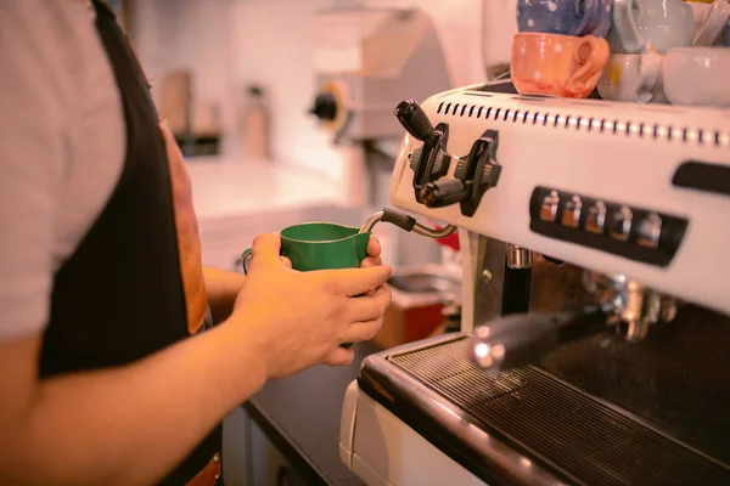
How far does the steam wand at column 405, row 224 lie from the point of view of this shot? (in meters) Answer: About 1.152 meters.
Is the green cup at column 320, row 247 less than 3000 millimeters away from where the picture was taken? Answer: Yes.
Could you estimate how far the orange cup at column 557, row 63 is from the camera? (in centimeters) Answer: About 107.0 centimeters from the camera.
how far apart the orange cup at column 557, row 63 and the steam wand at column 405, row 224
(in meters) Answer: 0.255 meters or so.
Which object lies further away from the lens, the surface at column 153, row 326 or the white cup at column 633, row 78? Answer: I'd go with the white cup at column 633, row 78.
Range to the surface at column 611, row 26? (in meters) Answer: About 1.089 meters from the camera.
